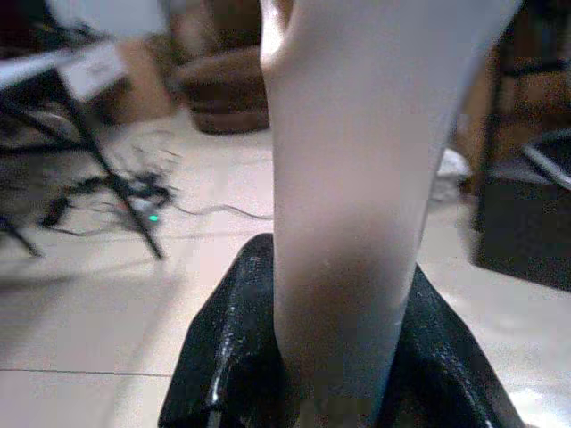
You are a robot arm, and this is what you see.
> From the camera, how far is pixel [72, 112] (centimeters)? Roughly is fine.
86cm from the camera.
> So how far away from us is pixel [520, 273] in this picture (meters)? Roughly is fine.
Estimated at 0.88m.
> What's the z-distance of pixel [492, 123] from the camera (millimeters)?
867mm, roughly.
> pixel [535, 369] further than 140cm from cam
no
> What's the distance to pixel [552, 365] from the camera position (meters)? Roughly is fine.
Pixel [552, 365] sits about 0.73m away.
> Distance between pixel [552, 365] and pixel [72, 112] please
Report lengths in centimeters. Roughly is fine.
It's about 119cm.
